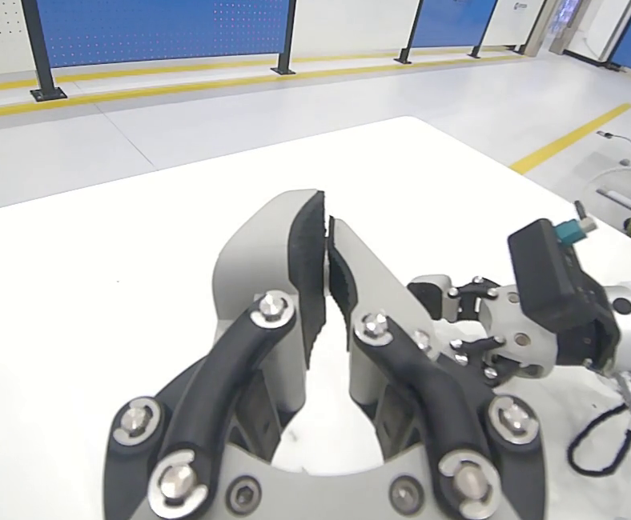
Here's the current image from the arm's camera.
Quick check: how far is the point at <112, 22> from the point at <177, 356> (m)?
2.092 metres
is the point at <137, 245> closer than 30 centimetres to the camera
no
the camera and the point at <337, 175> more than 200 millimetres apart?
yes
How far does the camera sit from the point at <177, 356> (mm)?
334 millimetres
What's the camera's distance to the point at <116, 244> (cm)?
41.3 centimetres
